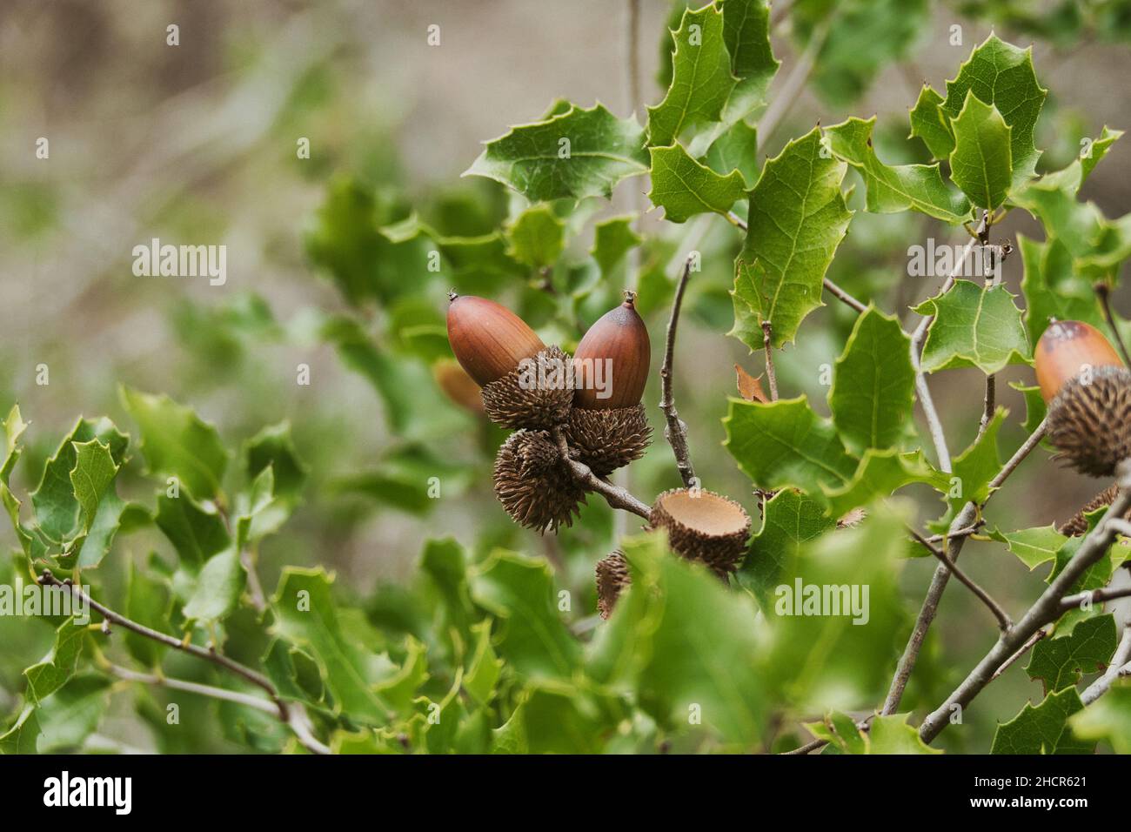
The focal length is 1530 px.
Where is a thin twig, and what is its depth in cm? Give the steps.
Pixel: (210, 655)
Endpoints: (38, 579), (328, 748)
Size in the image = √((328 − 38)² + (748 − 579)²) = 336 px
Physical size ≈ 6.5 cm
Distance = focal length × physical size ÷ size in the image = 1530 × 6.5 ÷ 336 = 29.6 cm
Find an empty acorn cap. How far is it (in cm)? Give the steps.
Pixel: (535, 482)
Endpoints: (511, 433), (558, 526)
Size in the image = √((558 − 511)² + (526 − 433)²) = 104 px
Physical size ≈ 1.8 cm
Distance = focal length × physical size ÷ size in the image = 1530 × 1.8 ÷ 104 = 26.5 cm
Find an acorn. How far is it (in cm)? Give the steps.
Pixel: (611, 392)
Endpoints: (602, 475), (625, 292)
Size in the image = √((625 − 602)² + (475 − 292)²) = 184 px
Physical size ≈ 3.2 cm
Distance = focal length × physical size ÷ size in the image = 1530 × 3.2 ÷ 184 = 26.6 cm
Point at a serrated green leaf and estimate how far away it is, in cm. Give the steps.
Pixel: (790, 241)
Endpoints: (760, 347), (819, 132)
Size in the image = √((819 − 760)² + (347 − 132)²) = 223 px
Physical size ≈ 3.8 cm
Distance = focal length × physical size ÷ size in the image = 1530 × 3.8 ÷ 223 = 26.1 cm
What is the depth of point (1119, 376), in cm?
22.8
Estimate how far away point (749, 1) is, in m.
0.269
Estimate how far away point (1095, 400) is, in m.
0.227
